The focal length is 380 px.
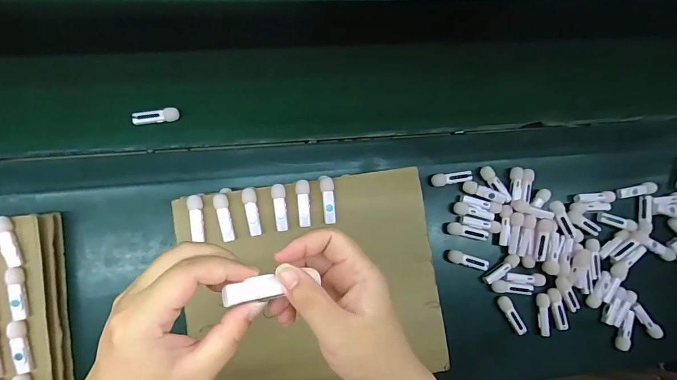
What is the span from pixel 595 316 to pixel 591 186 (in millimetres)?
214

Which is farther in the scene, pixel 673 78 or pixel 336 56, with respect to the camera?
pixel 673 78

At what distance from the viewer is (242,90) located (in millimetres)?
603

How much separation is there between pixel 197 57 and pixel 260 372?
1.573ft

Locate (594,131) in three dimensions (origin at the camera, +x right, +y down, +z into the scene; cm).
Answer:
(44.6, -10.2, 67.4)

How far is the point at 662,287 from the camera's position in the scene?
0.710 metres

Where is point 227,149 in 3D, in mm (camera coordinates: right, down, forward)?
(-168, -61, 564)

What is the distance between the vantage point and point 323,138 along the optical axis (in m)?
0.609

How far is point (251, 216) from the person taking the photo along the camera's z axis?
0.509m

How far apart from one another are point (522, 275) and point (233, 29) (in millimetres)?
596

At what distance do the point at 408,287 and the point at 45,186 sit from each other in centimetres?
53.4

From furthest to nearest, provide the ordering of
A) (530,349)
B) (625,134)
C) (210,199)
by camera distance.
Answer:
(625,134) → (530,349) → (210,199)

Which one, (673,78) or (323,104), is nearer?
(323,104)

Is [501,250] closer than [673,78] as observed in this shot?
Yes

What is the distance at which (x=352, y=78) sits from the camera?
2.010ft

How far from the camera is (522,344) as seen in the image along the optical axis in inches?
23.60

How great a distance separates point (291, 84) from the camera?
61.2 centimetres

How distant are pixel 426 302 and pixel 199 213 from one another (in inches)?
13.51

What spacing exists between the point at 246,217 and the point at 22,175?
1.057 feet

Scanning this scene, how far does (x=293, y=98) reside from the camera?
615mm

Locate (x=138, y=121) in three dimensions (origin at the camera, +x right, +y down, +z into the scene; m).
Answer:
(-0.297, -0.102, 0.553)

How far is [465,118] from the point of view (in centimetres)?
66.2

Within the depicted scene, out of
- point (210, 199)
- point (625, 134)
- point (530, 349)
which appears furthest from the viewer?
point (625, 134)
